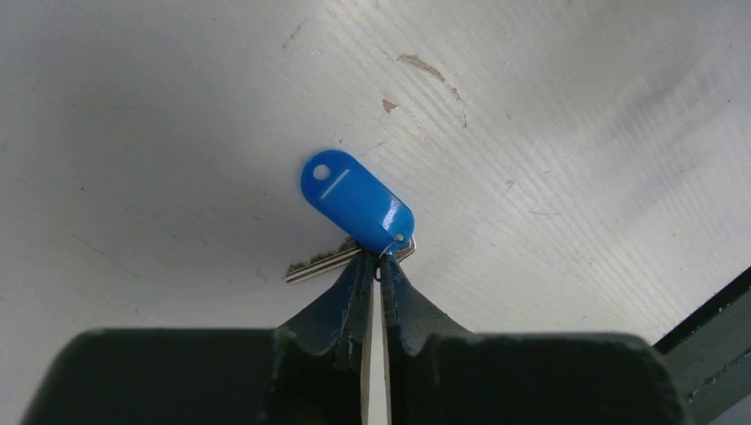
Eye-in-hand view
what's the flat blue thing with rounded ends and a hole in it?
it's a plastic key tag.
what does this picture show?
a black gripper with its fingertips at a key with a blue tag on a worn whitish surface.
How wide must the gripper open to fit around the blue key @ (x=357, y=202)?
0.9 in
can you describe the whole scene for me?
a dark two-fingered gripper reaches in from the bottom of the view, with its tips at a metal key that has a blue plastic tag on a ring. they're on a pale, scuffed surface with faint grain lines and a few chipped marks. a dark strip shows past the edge of the surface at the lower right.
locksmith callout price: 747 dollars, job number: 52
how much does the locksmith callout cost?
747 dollars
